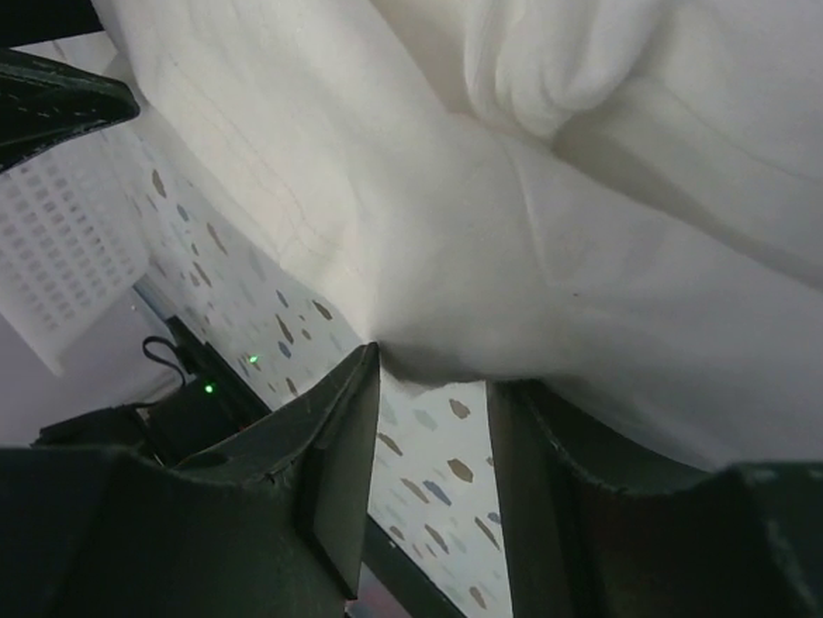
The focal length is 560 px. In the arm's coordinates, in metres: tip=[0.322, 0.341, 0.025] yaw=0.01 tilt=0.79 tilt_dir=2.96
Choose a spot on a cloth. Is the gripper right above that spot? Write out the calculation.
Cloth: pixel (477, 194)
Going straight down, the gripper lands at: (432, 355)
Gap right in the picture ≈ 0.019 m
Gap up in the picture ≈ 0.062 m
Picture right, in the arm's axes = (cos(yaw), sin(yaw)) = (cos(0.01), sin(0.01)) = (1.000, 0.010)
Picture up, in the arm's axes = (-sin(yaw), cos(yaw)) = (-0.010, 1.000)
Move = gap right · picture right + gap up · picture up = 0.019 · (1.000, 0.010) + 0.062 · (-0.010, 1.000) = (0.018, 0.062) m
Target = tip + move = (0.322, 0.341) + (0.018, 0.062) = (0.340, 0.403) m
Length of the move = √(0.018² + 0.062²) = 0.065 m
Lined up (within 0.02 m)? 0.065 ≥ 0.02, so no
